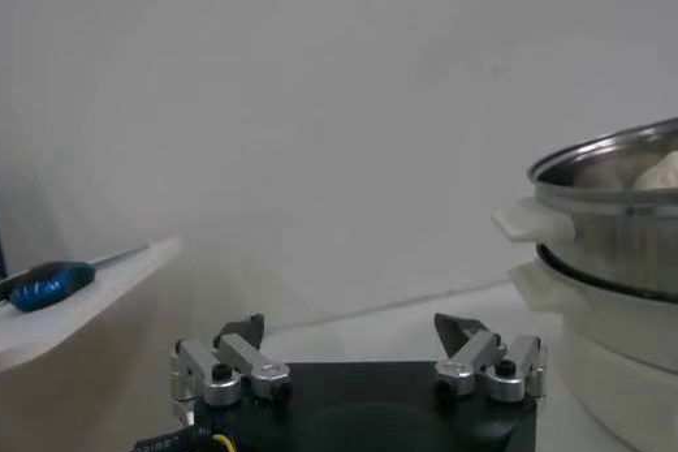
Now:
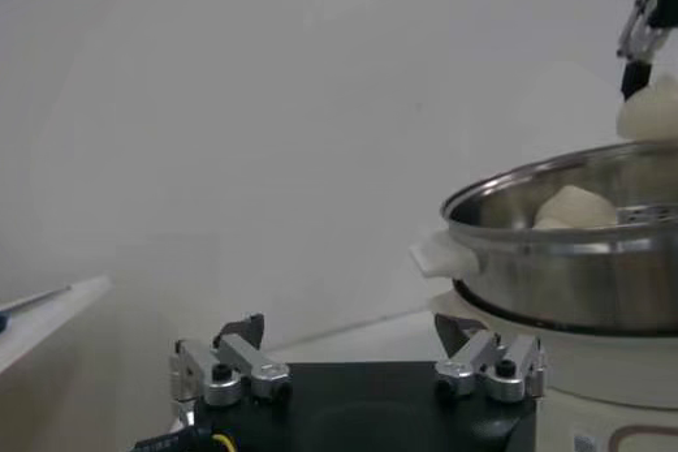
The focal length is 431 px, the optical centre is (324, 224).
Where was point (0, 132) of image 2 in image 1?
[87, 99]
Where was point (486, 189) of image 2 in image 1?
[579, 154]
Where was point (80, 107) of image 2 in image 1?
[158, 74]
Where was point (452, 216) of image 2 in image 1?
[541, 178]
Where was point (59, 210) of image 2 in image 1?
[138, 174]
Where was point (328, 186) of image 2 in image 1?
[399, 154]
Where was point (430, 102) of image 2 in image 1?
[512, 64]
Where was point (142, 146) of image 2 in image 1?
[215, 112]
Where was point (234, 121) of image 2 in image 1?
[305, 87]
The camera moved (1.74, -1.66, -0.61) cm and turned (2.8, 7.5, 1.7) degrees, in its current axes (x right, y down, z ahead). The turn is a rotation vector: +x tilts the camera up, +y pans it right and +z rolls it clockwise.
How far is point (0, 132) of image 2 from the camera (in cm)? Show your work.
Same point in image 1: (87, 99)
Lens distortion: small
Corrected for the turn = (87, 99) rotated by (-2.8, -7.5, -1.7) degrees = (7, 120)
Disparity in y = 120 - 132 = -12 px
Pixels from centre = 120 - 224 = -104 px
Depth = (focal length * move down - pixels from centre * move ahead) / disparity = (431 * (-1.66) - (-104) * (-0.61)) / (-12) = (-715.46 - 63.44) / (-12) = -778.9 / (-12) = 64.9 cm
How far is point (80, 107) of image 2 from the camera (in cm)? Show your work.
Same point in image 1: (158, 74)
Lens distortion: small
Corrected for the turn = (158, 74) rotated by (-2.8, -7.5, -1.7) degrees = (88, 95)
Disparity in y = 95 - 107 = -12 px
Pixels from centre = 95 - 224 = -129 px
Depth = (focal length * move down - pixels from centre * move ahead) / disparity = (431 * (-1.66) - (-129) * (-0.61)) / (-12) = (-715.46 - 78.69) / (-12) = -794.15 / (-12) = 66.2 cm
